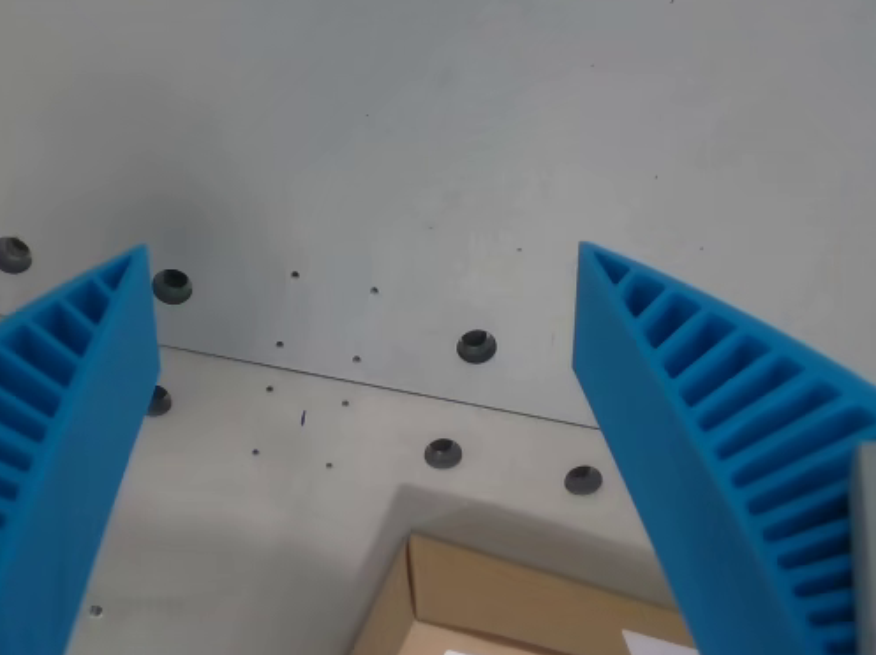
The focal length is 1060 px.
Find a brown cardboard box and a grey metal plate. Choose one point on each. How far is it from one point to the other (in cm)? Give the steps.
Brown cardboard box: at (513, 617), depth ~ 50.0 cm
Grey metal plate: at (496, 97), depth ~ 43.7 cm
Difference in the image plane ~ 23.4 cm
Depth difference = 50.0 - 43.7 = 6.3 cm
Straight-line distance = sqrt(difference in the image plane**2 + depth difference**2) = sqrt(23.4**2 + 6.3**2) = 24.2 cm
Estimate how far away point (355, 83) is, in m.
0.433
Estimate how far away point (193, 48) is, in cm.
42.6
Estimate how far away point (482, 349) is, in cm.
48.9
